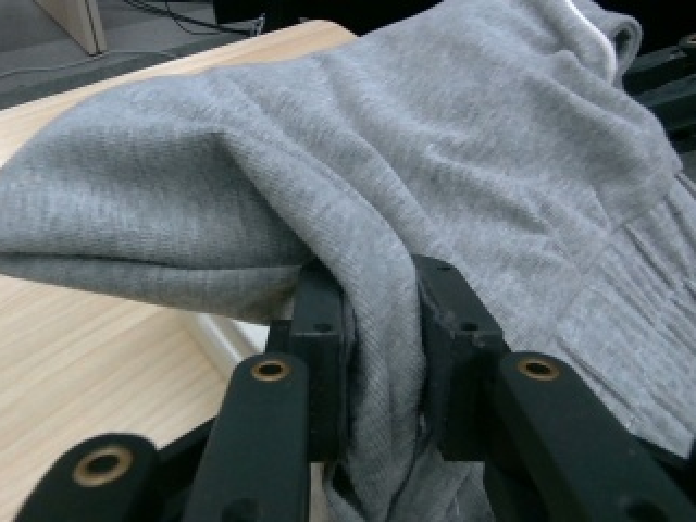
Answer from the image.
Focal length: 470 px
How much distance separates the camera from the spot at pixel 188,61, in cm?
46.1 centimeters.
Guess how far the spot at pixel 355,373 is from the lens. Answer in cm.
8.6 centimeters.
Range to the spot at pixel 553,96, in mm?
150 millimeters.
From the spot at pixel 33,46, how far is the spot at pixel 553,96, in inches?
75.8 inches.
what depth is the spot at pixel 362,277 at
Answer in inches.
3.5 inches.
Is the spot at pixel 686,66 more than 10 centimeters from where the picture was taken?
Yes.
